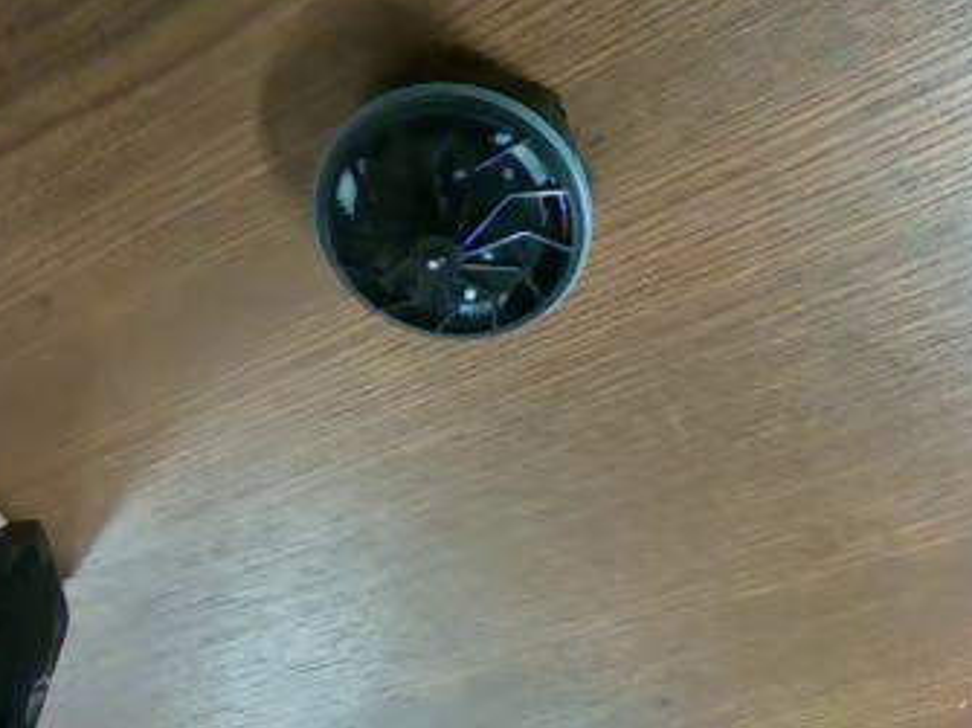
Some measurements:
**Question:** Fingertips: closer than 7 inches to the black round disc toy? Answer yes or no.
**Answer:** Yes

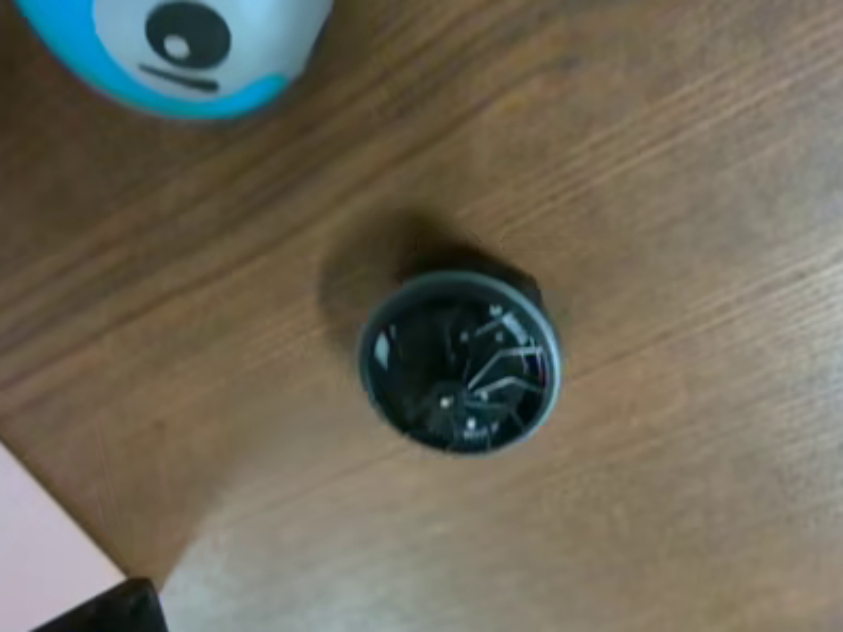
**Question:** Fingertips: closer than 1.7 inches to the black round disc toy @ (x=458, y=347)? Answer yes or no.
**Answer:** No

